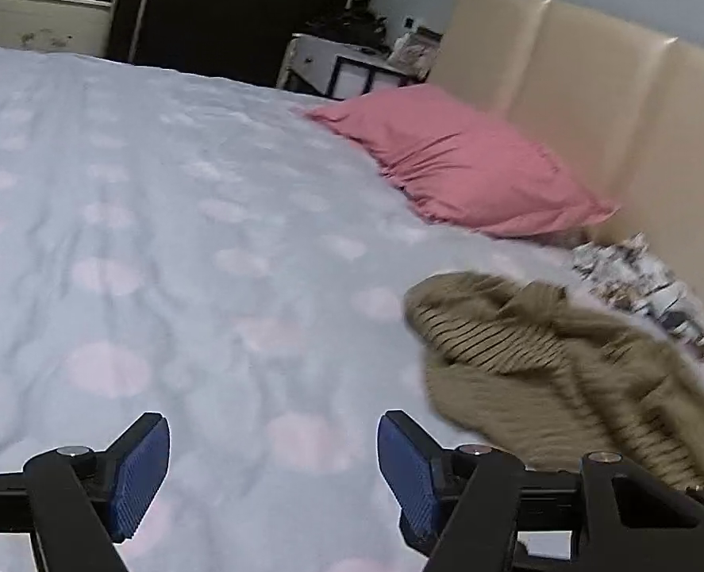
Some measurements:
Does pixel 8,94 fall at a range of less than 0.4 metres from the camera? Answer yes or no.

No.

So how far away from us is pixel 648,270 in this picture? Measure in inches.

Approximately 43 inches.

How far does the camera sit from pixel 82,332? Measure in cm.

Approximately 50 centimetres.

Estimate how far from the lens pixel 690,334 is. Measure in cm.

Approximately 102 centimetres.

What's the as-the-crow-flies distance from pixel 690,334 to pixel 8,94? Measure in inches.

Approximately 56 inches.

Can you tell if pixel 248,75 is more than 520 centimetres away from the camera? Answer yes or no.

No.

